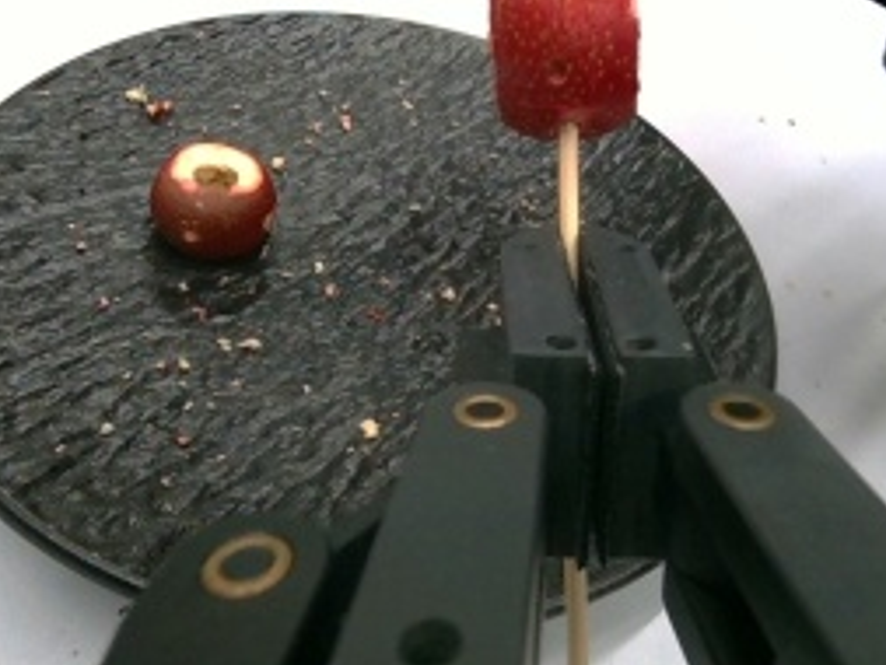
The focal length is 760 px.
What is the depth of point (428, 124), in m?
0.249
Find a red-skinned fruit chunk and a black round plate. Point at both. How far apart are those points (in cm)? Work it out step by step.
Red-skinned fruit chunk: pixel (215, 201), depth ≈ 18.2 cm
Black round plate: pixel (148, 386), depth ≈ 15.7 cm
Difference across the image ≈ 4.0 cm
Depth difference = 18.2 - 15.7 = 2.5 cm
Straight-line distance = √(difference across the image² + depth difference²) = √(4.0² + 2.5²) = 4.7 cm
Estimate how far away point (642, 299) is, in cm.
8.8
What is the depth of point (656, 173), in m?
0.243
